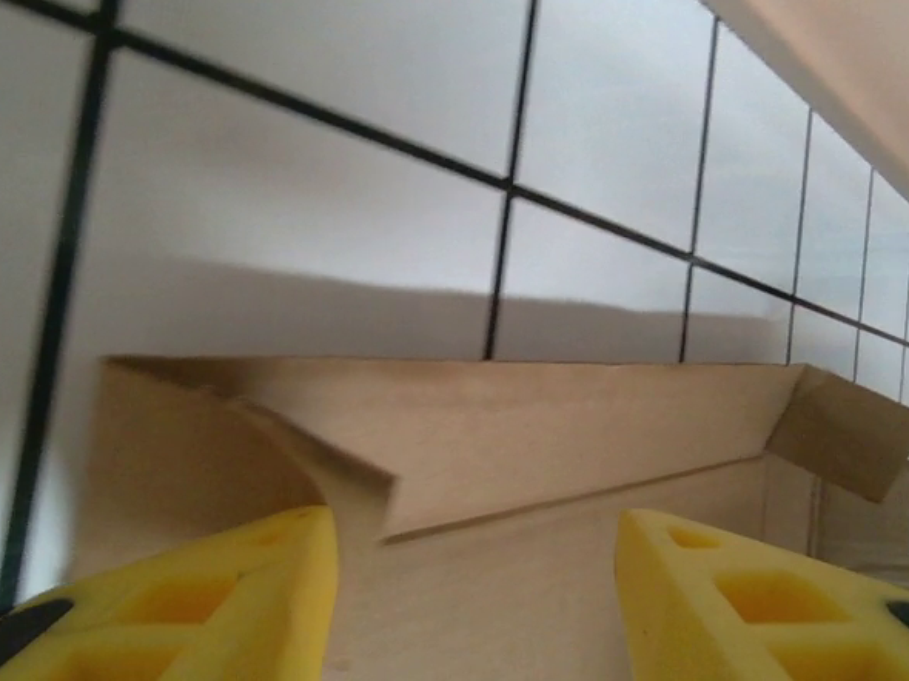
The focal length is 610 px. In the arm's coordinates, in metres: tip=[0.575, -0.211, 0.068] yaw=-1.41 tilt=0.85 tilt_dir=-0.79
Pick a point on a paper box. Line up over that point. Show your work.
Paper box: at (532, 435)
Where the gripper would land: (345, 485)
Error right in the picture ≈ 0.067 m
Error up in the picture ≈ -0.001 m
Picture right, in the arm's axes = (cos(yaw), sin(yaw)) = (cos(-1.41), sin(-1.41)) = (0.160, -0.987)
Picture up, in the arm's axes = (-sin(yaw), cos(yaw)) = (0.987, 0.160)
Move = error right · picture right + error up · picture up = 0.067 · (0.160, -0.987) + (-0.001) · (0.987, 0.160) = (0.010, -0.066) m
Target = tip + move = (0.575, -0.211) + (0.010, -0.066) = (0.585, -0.277) m
Distance to move = √(0.010² + (-0.066)²) = 0.067 m
Lined up before the move (within 0.02 m)? 0.067 ≥ 0.02, so no
